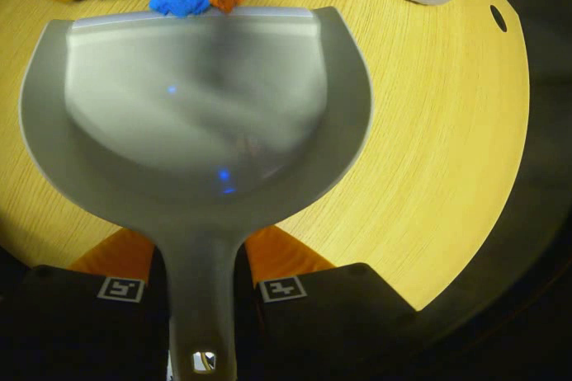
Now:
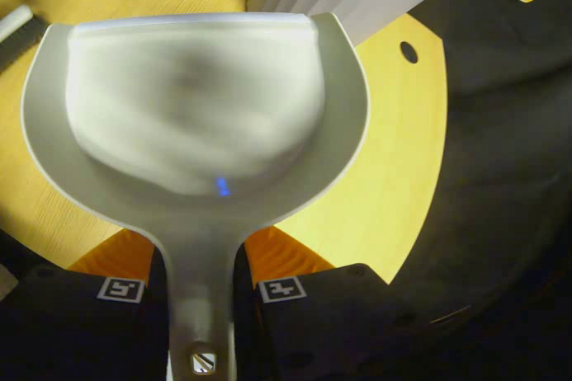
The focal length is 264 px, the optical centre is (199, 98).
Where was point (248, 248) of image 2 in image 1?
on the gripper
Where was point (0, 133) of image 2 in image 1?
out of view
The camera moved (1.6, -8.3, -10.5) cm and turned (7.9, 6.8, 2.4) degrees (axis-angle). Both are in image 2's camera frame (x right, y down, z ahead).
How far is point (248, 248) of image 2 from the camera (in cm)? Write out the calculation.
Same point in image 1: it moves with the camera, so can't triangulate
Depth: about 9.6 cm
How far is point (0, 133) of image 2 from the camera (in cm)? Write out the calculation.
Same point in image 1: out of view, so can't triangulate
Depth: about 30.1 cm
